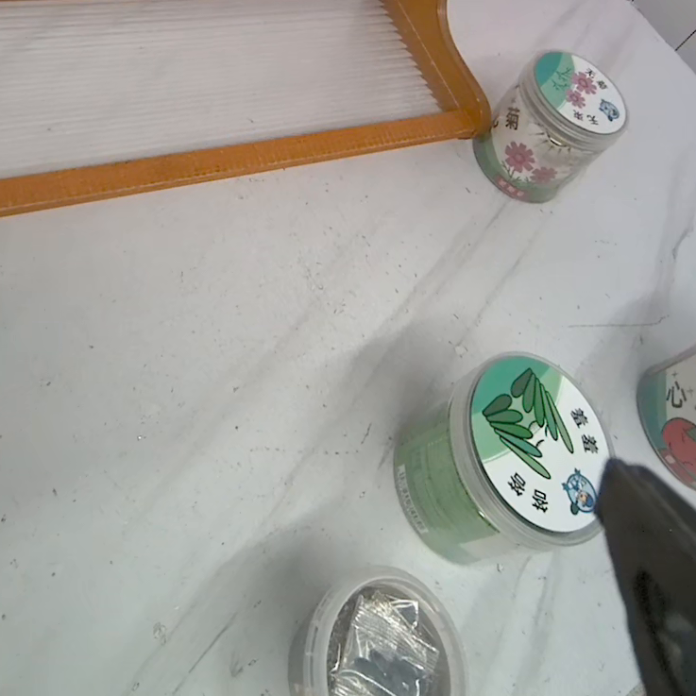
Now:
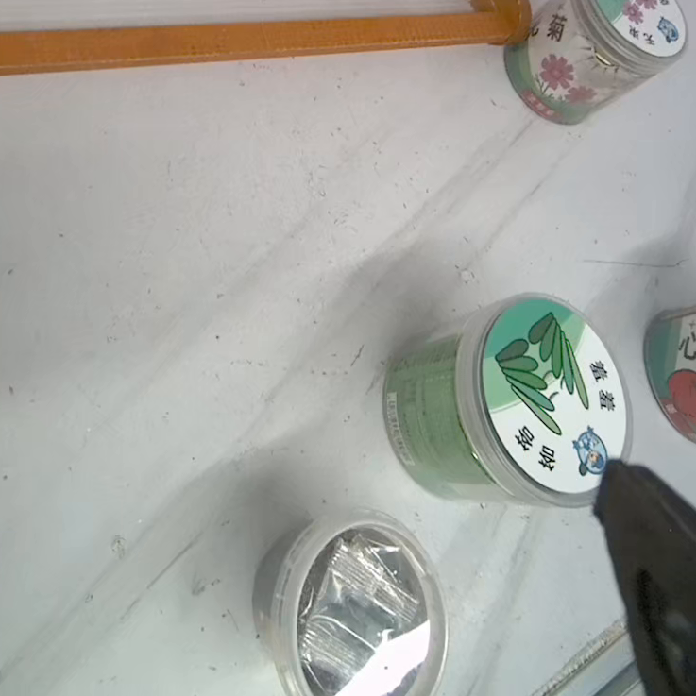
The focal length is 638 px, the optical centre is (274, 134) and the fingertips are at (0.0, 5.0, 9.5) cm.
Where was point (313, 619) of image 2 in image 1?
[342, 674]
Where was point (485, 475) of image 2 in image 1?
[490, 527]
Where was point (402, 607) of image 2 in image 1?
[425, 658]
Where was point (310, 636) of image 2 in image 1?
[341, 692]
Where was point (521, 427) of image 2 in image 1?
[513, 474]
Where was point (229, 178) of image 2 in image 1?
[236, 281]
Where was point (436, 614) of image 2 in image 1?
[458, 664]
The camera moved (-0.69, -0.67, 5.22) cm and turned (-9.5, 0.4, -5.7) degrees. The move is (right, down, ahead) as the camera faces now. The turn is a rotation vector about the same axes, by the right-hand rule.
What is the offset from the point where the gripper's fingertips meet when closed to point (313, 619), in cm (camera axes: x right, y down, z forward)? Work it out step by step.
Same point in image 1: (342, 674)
Lens distortion: small
With the camera's turn undone = (342, 674) rotated by (9.5, -0.4, 5.7) degrees = (287, 517)
Shift in y = 517 - 619 = -102 px
Pixels from centre = 517 - 134 = 383 px
Depth = (focal length * move down - pixels from centre * move ahead) / shift = (638 * (-0.67) - 383 * 5.22) / (-102) = (-427.46 - 1999.26) / (-102) = -2426.72 / (-102) = 23.8 cm
Right of the camera ~ 1.4 cm
Down from the camera ~ 17.0 cm
From the fingertips = (right, down, depth) - fingertips = (1.4, 17.0, 23.8) - (0.0, 5.0, 9.5) = (1.4, 12.0, 14.3) cm
Would the fingertips close on that exact spot? no
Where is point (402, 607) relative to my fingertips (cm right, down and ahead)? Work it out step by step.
Same point in image 1: (425, 658)
Lens distortion: small
With the camera's turn undone = (425, 658) rotated by (9.5, -0.4, 5.7) degrees = (362, 511)
Shift in y = 511 - 607 = -96 px
Pixels from centre = 511 - 134 = 377 px
Depth = (focal length * move down - pixels from centre * move ahead) / shift = (638 * (-0.67) - 377 * 5.22) / (-96) = (-427.46 - 1967.94) / (-96) = -2395.4 / (-96) = 25.0 cm
Right of the camera ~ 5.0 cm
Down from the camera ~ 17.4 cm
From the fingertips = (right, down, depth) - fingertips = (5.0, 17.4, 25.0) - (0.0, 5.0, 9.5) = (5.0, 12.4, 15.5) cm
Would the fingertips close on that exact spot? no
